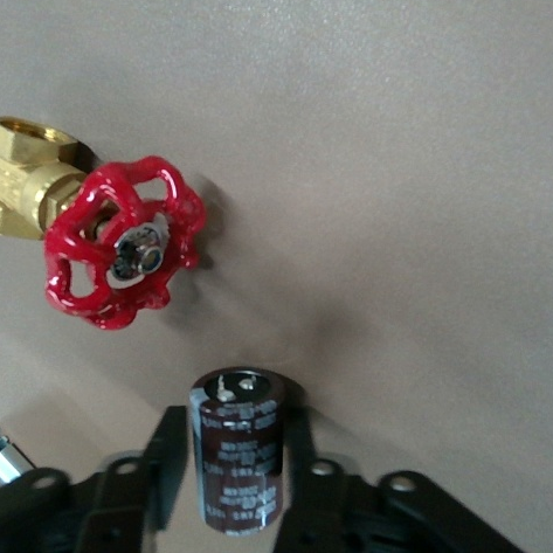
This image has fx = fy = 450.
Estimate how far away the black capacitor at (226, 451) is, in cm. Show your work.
True span ≈ 2.7 cm
Edge pixels: (194, 451), (282, 451)
Span in the image = 282 − 194 = 88 px
Depth = focal length × true span ÷ span in the image = 450 × 2.7 ÷ 88 = 13.8 cm
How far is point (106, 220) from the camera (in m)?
0.116
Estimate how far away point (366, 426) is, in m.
0.153
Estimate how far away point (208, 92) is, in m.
0.137
